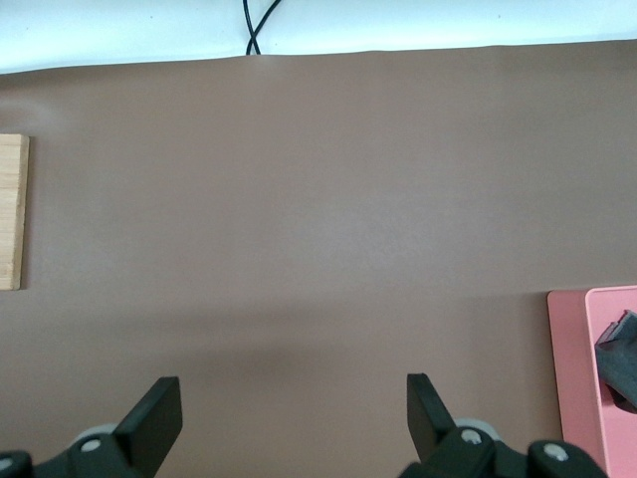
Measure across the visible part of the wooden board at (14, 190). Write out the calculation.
True size ≈ 23.6 cm
Edges: (14, 134), (14, 289)
Size in the image = 289 − 134 = 155 px
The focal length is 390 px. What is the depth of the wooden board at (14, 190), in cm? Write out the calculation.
Depth = focal length × true size / size in the image = 390 × 23.6 / 155 = 59.4 cm
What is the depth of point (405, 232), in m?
0.58
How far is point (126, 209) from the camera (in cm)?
59.0
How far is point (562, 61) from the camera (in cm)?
60.1
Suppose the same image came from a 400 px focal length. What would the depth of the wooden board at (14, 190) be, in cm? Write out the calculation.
Depth = focal length × true size / size in the image = 400 × 23.6 / 155 = 60.9 cm
